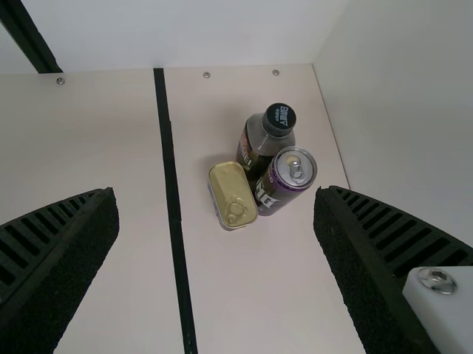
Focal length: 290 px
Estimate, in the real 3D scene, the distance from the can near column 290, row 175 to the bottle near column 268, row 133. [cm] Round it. 6
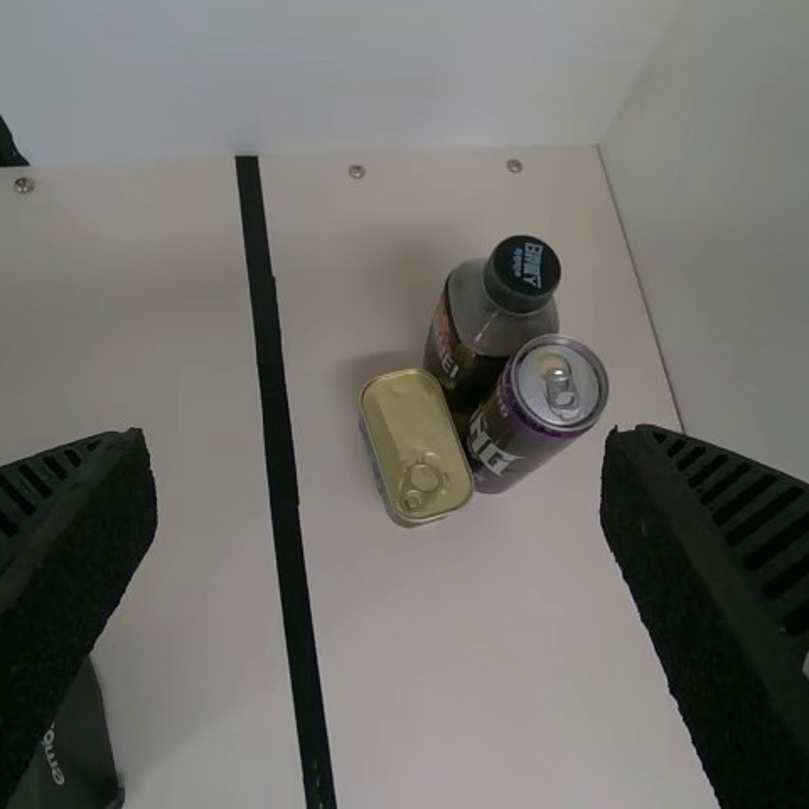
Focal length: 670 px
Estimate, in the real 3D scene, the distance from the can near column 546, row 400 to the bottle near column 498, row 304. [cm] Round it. 6
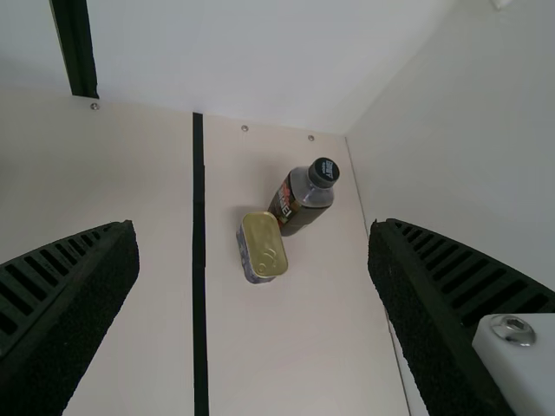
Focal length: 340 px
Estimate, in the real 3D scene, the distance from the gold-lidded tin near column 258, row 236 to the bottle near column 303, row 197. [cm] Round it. 9
